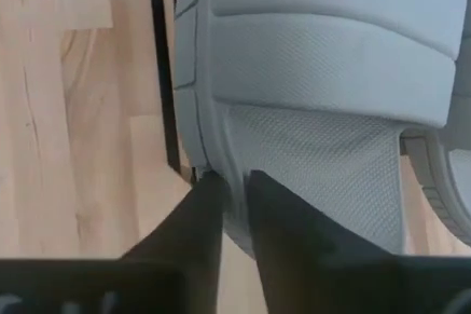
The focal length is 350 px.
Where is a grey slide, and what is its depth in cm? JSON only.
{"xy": [321, 7], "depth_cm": 9.8}
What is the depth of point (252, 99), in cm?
10.2
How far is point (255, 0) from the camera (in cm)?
9.9
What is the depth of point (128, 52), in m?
0.305
